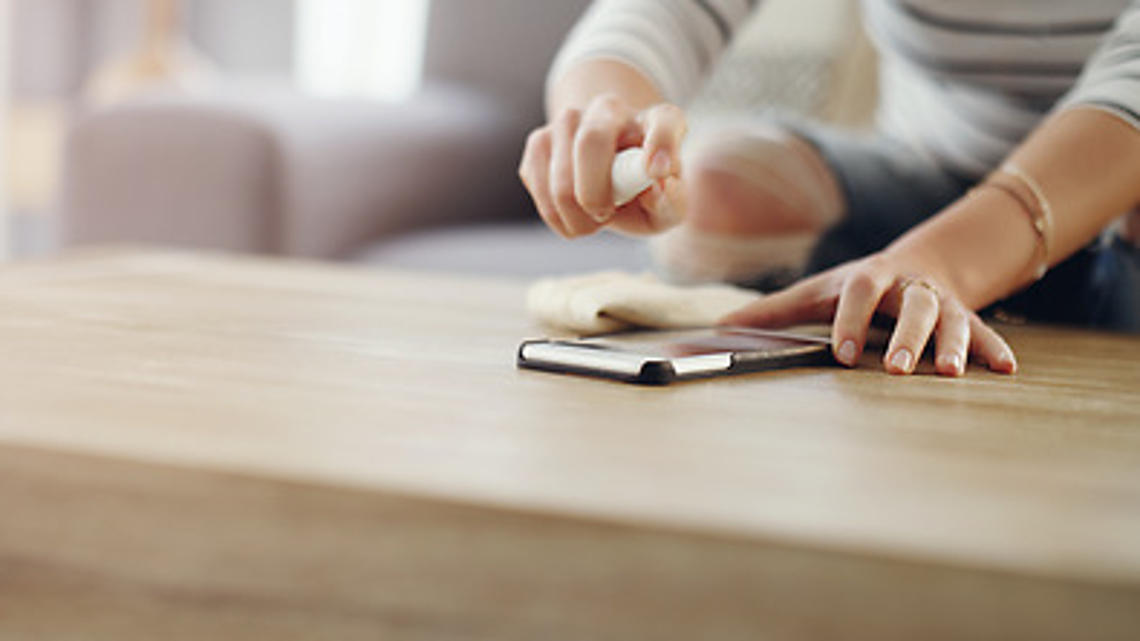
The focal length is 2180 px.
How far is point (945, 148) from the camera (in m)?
1.461
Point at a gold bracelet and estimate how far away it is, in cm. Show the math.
Pixel: (1028, 209)
Edges: (1008, 163), (1046, 269)
Apparent size = sqrt((1046 - 1008)^2 + (269 - 163)^2) = 113 px
Physical size: about 5.7 cm
Depth = focal length * physical size / apparent size = 2180 * 5.7 / 113 = 110.0 cm
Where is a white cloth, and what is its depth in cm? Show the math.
Pixel: (630, 301)
Edges: (529, 301), (760, 295)
Apparent size = sqrt((760 - 529)^2 + (301 - 295)^2) = 231 px
Physical size: about 11.4 cm
Depth = focal length * physical size / apparent size = 2180 * 11.4 / 231 = 107.6 cm
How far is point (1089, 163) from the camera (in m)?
1.110
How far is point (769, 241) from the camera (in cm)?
135.8
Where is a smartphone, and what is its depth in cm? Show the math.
Pixel: (676, 353)
Edges: (518, 359), (829, 350)
Apparent size = sqrt((829 - 518)^2 + (359 - 350)^2) = 311 px
Physical size: about 13.5 cm
Depth = focal length * physical size / apparent size = 2180 * 13.5 / 311 = 94.6 cm
